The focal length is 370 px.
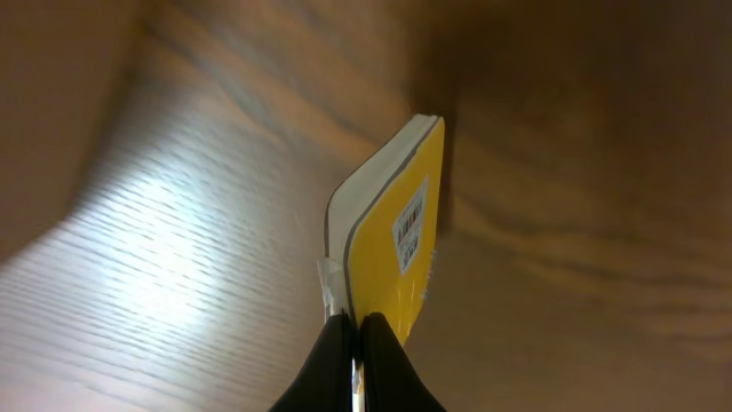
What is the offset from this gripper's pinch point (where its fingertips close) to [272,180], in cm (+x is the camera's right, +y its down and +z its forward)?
(-4.1, -4.6, 7.7)

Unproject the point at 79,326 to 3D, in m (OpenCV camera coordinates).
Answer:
(-0.143, 0.062, 0.186)

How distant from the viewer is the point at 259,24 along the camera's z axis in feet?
0.485

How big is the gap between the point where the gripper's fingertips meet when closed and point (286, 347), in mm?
130

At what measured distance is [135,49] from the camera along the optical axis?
0.145 m

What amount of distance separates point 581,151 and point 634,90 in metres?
0.037

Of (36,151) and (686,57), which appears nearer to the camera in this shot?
(36,151)

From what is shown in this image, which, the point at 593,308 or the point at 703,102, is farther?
the point at 593,308

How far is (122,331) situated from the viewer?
0.190 metres

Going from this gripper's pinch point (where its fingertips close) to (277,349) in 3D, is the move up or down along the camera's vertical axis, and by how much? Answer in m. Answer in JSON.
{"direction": "down", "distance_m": 0.047}

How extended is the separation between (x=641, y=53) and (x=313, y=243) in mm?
183

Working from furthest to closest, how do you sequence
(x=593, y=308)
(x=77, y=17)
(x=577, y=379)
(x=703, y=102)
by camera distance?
(x=577, y=379) > (x=593, y=308) > (x=703, y=102) > (x=77, y=17)

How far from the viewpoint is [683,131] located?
19.5 centimetres

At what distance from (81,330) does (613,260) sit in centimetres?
29.6

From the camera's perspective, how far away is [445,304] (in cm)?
21.4

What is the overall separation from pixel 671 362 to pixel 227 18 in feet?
1.157

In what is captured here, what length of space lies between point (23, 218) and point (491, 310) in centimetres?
24.1

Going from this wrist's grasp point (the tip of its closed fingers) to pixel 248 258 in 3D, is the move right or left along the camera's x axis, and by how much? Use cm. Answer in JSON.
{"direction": "left", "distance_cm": 5.7}

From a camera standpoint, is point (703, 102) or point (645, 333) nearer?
point (703, 102)

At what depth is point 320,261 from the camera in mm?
180

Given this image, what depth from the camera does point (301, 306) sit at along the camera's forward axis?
200mm

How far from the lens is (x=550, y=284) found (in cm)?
22.0

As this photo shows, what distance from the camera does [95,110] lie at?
150 mm

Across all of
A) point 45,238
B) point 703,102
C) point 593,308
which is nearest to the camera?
point 45,238

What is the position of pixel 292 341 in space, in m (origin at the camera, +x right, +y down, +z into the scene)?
(-0.039, 0.077, 0.208)

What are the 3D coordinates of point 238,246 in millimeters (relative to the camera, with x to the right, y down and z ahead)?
(-61, 21, 182)

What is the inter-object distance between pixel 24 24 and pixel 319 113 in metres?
0.113
